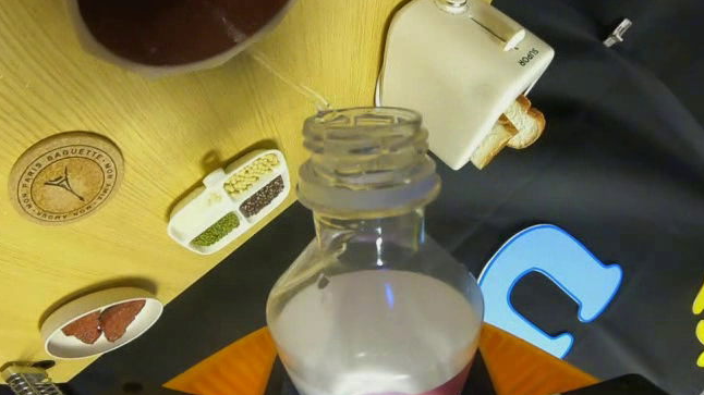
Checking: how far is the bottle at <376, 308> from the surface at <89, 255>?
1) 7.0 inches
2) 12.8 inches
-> 2
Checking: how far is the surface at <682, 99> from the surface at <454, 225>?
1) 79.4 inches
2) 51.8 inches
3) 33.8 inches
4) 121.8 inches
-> 3
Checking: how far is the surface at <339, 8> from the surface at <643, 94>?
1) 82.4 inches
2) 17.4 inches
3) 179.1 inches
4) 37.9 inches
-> 4
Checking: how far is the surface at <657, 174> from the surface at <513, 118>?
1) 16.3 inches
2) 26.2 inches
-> 2
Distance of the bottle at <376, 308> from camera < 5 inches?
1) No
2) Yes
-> 2
